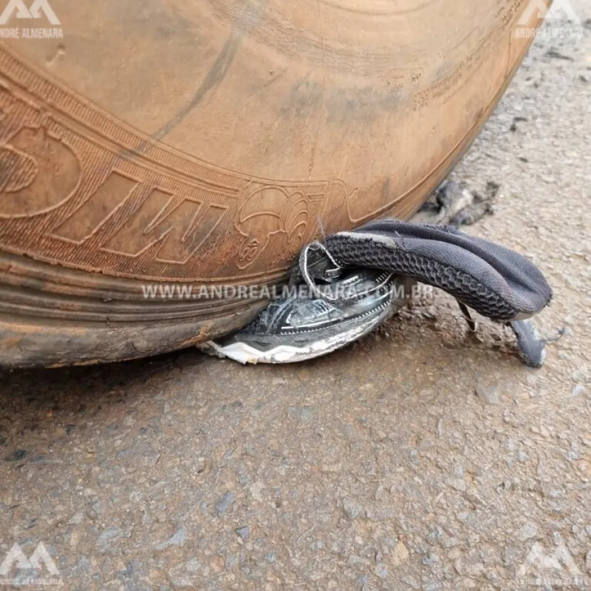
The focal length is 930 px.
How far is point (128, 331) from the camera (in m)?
0.63
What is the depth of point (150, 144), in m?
0.57
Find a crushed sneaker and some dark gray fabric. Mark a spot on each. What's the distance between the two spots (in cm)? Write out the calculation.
Crushed sneaker: pixel (375, 293), depth ≈ 72.2 cm
Dark gray fabric: pixel (449, 264), depth ≈ 68.0 cm
Difference in the image plane ≈ 5.5 cm
Depth difference = 72.2 - 68.0 = 4.2 cm
Total distance = √(difference in the image plane² + depth difference²) = √(5.5² + 4.2²) = 6.9 cm
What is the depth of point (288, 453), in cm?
65.7
